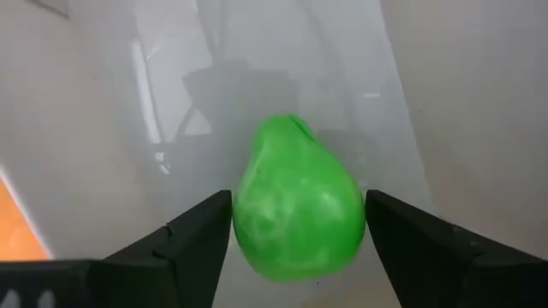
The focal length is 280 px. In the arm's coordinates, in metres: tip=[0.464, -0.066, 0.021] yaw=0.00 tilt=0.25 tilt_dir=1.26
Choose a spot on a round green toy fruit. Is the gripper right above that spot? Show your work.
Round green toy fruit: at (295, 209)
Where the gripper would land: (301, 204)
Offset right in the image ~ -0.006 m
Offset up in the image ~ 0.007 m
Image right, in the arm's axes = (cos(yaw), sin(yaw)) = (cos(0.00), sin(0.00)) = (1.000, 0.000)
Image up, in the arm's axes = (-sin(yaw), cos(yaw)) = (0.000, 1.000)
Move = offset right * image right + offset up * image up = -0.006 * (1.000, 0.000) + 0.007 * (0.000, 1.000) = (-0.006, 0.007) m
Target = tip + move = (0.464, -0.066) + (-0.006, 0.007) = (0.458, -0.059) m
Length of the move = sqrt((-0.006)**2 + 0.007**2) = 0.009 m
Lined up (within 0.02 m)? 0.009 < 0.02, so yes
